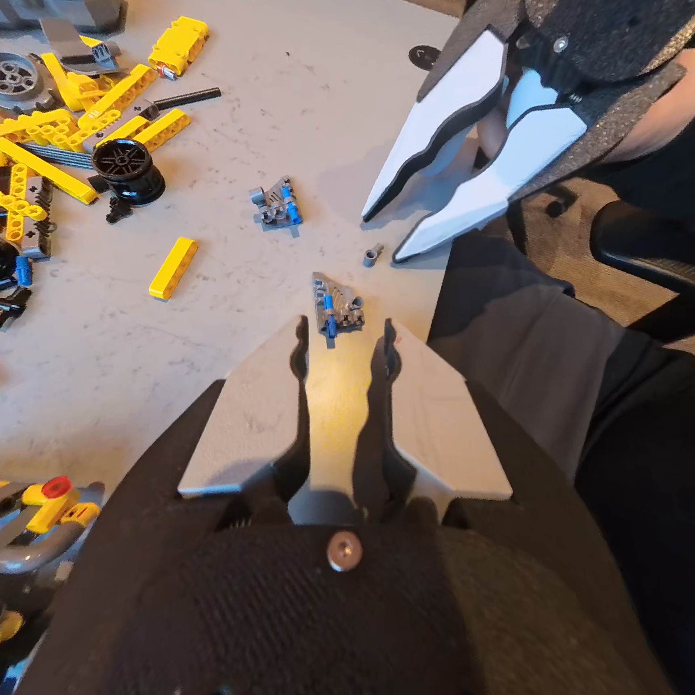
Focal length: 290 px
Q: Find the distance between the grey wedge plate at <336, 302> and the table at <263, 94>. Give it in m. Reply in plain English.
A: approx 0.185 metres
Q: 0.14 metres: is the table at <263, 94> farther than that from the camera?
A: yes
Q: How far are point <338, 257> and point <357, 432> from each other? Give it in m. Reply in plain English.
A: Approximately 0.107 metres.
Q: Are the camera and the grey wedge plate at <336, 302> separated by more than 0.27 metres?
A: no
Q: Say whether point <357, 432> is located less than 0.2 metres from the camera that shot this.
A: yes
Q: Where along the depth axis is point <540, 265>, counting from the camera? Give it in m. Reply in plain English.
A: Depth: 1.048 metres.
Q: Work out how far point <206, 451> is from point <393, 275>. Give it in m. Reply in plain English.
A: I get 0.147 metres.
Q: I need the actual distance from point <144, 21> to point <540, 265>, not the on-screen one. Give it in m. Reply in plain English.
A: Estimated: 1.181 metres.
